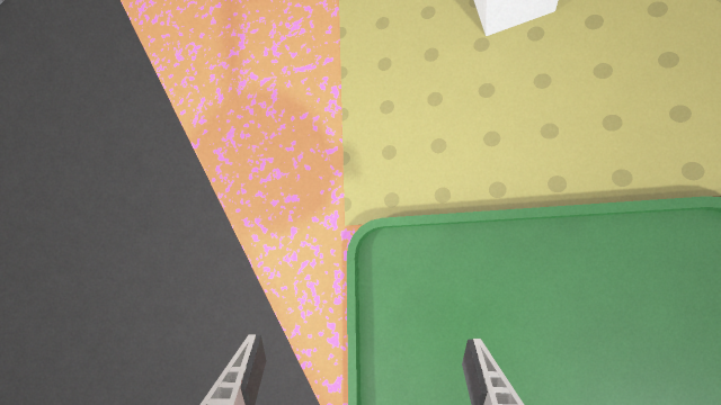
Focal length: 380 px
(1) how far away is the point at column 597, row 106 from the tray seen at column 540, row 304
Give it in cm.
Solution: They're about 14 cm apart.
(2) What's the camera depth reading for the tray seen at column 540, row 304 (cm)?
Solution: That's 25 cm.
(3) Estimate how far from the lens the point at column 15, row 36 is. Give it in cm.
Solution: 177 cm from the camera.
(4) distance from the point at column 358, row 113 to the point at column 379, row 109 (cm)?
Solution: Just about 2 cm.
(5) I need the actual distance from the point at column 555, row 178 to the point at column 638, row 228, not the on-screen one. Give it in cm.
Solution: About 6 cm.
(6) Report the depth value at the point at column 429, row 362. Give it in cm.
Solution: Depth: 27 cm.
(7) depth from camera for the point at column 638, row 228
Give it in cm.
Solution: Close to 24 cm.
